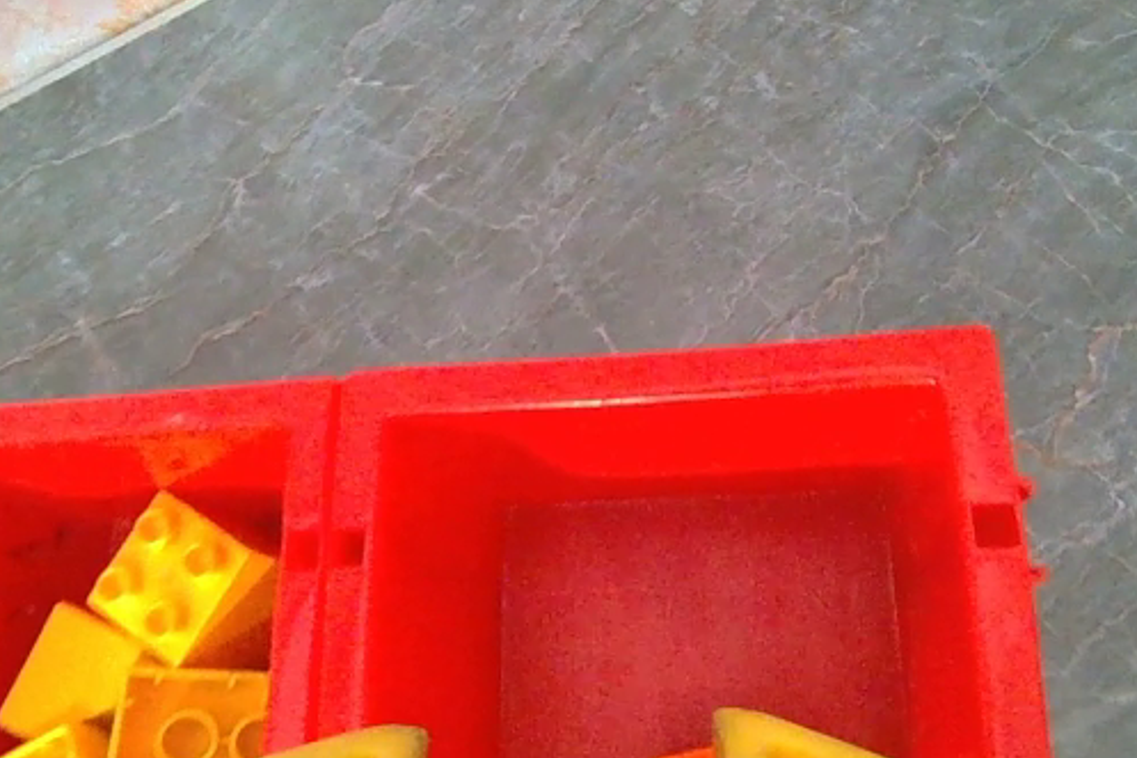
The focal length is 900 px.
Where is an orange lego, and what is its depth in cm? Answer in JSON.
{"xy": [186, 589], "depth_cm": 20.9}
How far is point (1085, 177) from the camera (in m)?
0.24
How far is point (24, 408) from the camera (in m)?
0.19
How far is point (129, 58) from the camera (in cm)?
32.8
